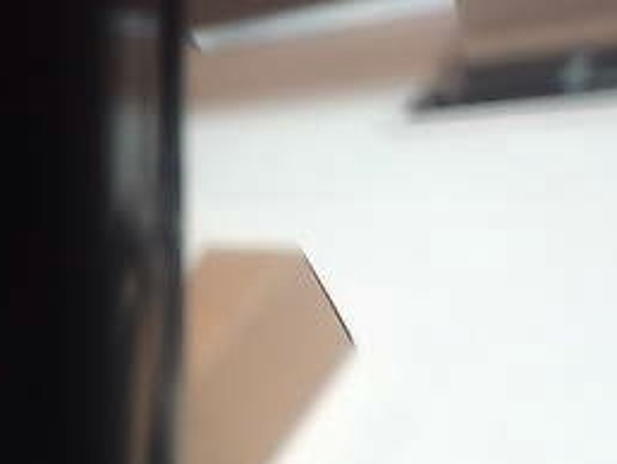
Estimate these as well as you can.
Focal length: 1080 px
range the point at (441, 364) to the point at (443, 75) (mm) ... 293
closest between the point at (443, 75) and the point at (441, 364) ... point at (441, 364)
the point at (422, 173) camera range (mm) ... 661
the point at (601, 462) depth (from camera) (mm) ... 422
the point at (431, 271)-the point at (192, 204) closer to camera ... point at (431, 271)
the point at (388, 175) camera range (mm) ... 676
Euclidean distance the point at (192, 204) to the point at (388, 175) (mm) ... 158
